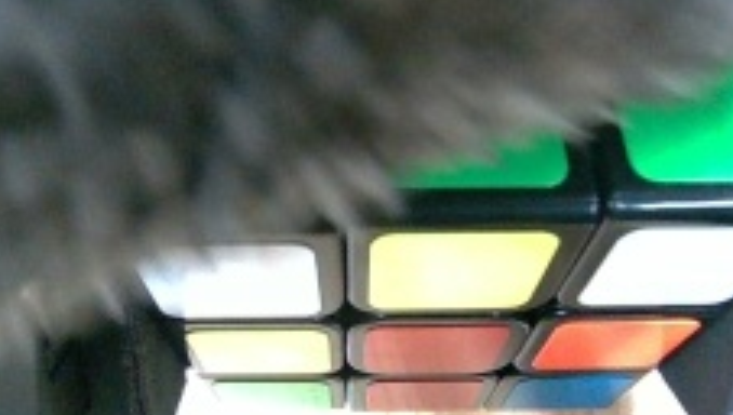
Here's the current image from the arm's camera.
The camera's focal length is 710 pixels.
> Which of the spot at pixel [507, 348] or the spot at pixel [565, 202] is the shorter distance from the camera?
the spot at pixel [565, 202]
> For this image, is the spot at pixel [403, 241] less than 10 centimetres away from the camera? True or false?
true
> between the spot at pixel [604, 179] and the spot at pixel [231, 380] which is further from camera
the spot at pixel [231, 380]
